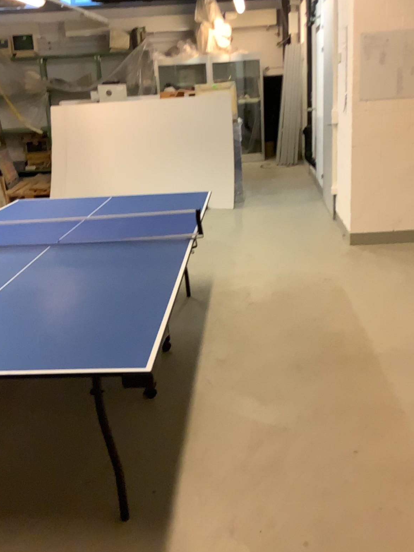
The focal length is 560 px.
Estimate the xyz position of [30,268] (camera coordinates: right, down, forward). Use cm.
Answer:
(-81, -4, 256)

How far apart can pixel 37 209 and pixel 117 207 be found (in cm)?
60

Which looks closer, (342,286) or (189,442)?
(189,442)

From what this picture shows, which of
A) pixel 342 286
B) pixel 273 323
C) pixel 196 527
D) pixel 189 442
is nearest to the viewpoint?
pixel 196 527

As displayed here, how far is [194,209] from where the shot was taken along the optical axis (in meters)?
3.07

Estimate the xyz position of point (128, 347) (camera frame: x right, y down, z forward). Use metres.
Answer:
(-0.24, 0.22, 1.73)

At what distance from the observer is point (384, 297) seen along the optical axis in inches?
154

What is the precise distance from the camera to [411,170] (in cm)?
492

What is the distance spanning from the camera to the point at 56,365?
1.70 metres

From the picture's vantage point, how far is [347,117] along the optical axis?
482cm

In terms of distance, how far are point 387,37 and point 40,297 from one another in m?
3.80

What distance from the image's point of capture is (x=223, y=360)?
10.5ft

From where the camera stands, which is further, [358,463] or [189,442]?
[189,442]

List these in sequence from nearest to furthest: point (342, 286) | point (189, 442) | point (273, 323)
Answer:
point (189, 442)
point (273, 323)
point (342, 286)

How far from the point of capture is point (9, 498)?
225 centimetres

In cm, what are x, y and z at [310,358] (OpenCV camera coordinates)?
(58, 46, 317)

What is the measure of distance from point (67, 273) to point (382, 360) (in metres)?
1.75

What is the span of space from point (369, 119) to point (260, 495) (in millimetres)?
3582

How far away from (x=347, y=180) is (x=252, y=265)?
1166mm

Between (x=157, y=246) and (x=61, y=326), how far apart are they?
0.91 m

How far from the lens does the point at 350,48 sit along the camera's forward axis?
4688mm

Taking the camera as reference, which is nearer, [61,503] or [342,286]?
[61,503]

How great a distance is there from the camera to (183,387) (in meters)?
2.96
